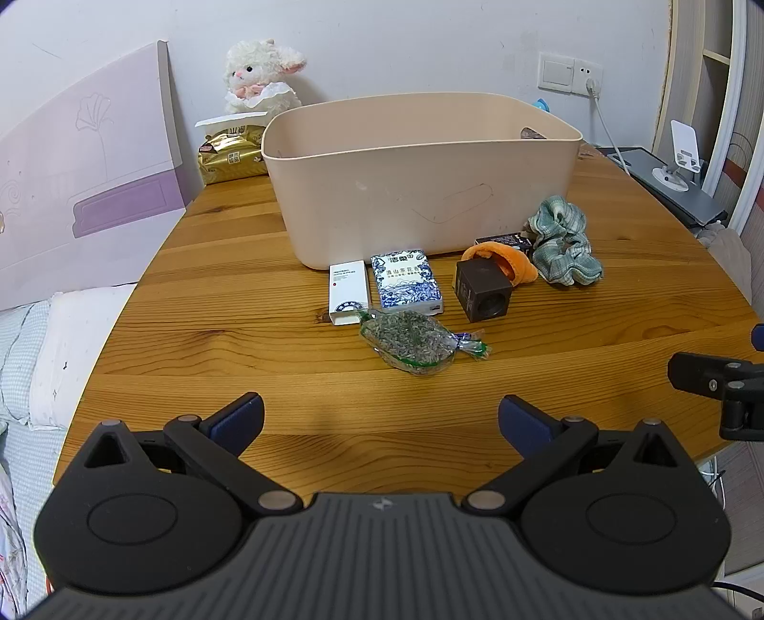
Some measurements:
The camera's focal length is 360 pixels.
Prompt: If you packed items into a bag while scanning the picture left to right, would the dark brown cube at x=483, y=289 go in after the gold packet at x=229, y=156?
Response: yes

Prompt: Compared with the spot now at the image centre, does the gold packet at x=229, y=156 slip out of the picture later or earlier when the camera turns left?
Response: later

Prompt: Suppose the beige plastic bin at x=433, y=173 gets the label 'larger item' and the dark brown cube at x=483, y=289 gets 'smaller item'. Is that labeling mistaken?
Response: no

